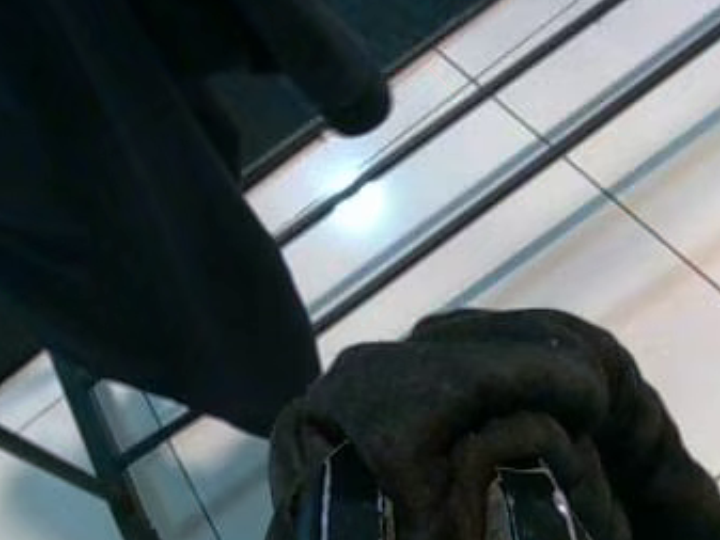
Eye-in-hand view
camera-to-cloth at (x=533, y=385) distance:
104 mm
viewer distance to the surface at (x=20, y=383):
1120 mm
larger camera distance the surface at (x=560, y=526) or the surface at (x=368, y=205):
the surface at (x=368, y=205)
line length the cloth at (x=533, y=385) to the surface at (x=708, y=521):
70 mm
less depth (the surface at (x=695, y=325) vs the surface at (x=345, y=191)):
the surface at (x=695, y=325)
